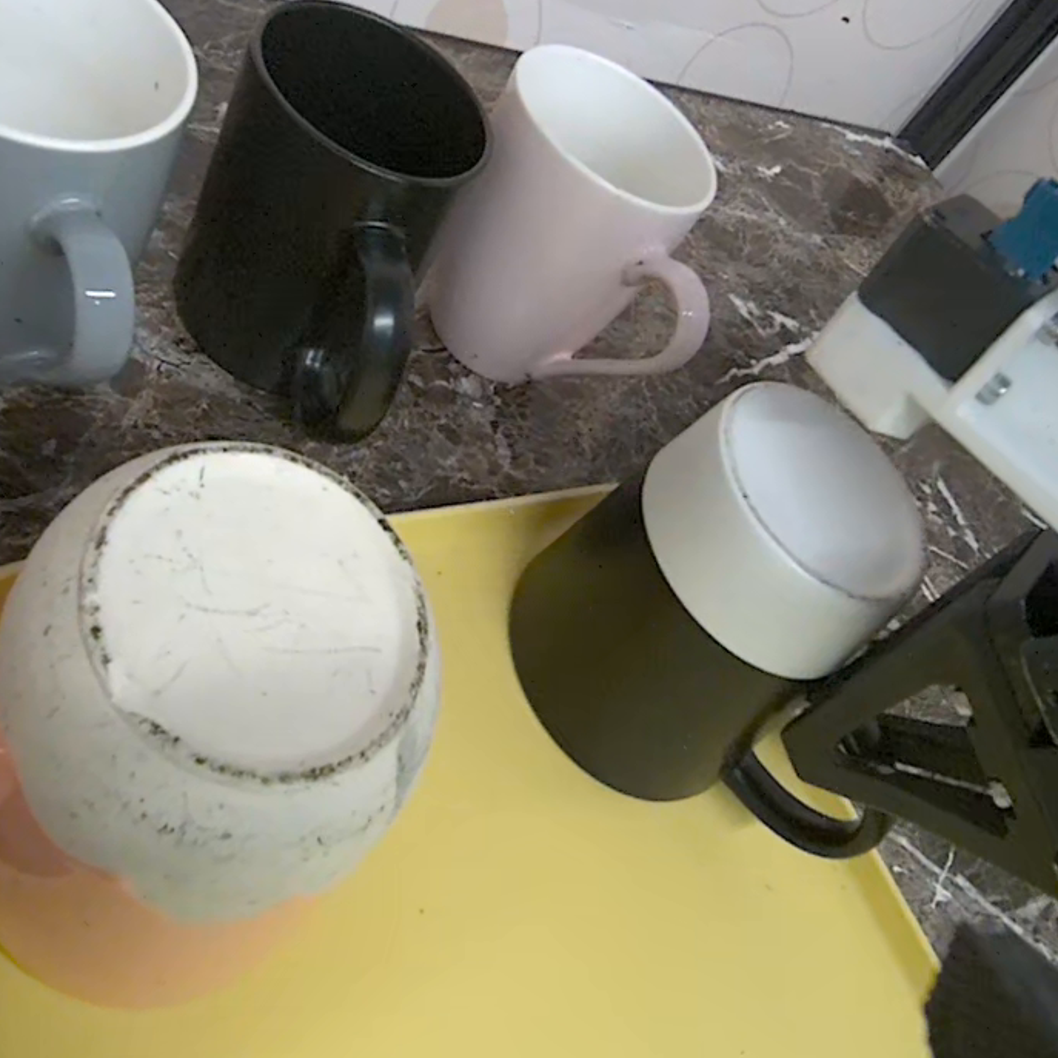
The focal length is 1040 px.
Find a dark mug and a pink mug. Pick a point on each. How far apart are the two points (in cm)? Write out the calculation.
Dark mug: pixel (653, 664), depth ≈ 28.6 cm
Pink mug: pixel (222, 672), depth ≈ 18.5 cm
Difference in the image plane ≈ 10.0 cm
Depth difference = 28.6 - 18.5 = 10.1 cm
Total distance = √(difference in the image plane² + depth difference²) = √(10.0² + 10.1²) = 14.2 cm
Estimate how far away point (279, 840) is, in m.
0.18
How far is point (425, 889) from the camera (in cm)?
27.6
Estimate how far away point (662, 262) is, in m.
0.35
